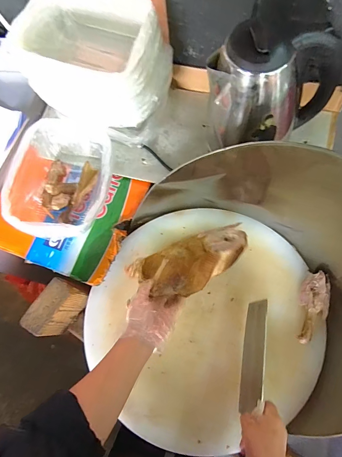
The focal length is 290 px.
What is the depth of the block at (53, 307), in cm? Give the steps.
Endpoints: (75, 283), (34, 336)
Real size ≈ 13.1 cm
Apparent size = √((75 - 34)² + (336 - 283)²) = 67 px
Distance = focal length · real size / apparent size = 290 · 13.1 / 67 = 56.7 cm
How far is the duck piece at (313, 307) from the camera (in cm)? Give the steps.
Endpoints: (310, 272), (307, 342)
Real size ≈ 13.5 cm
Apparent size = √((310 - 307)² + (342 - 272)²) = 70 px
Distance = focal length · real size / apparent size = 290 · 13.5 / 70 = 55.9 cm
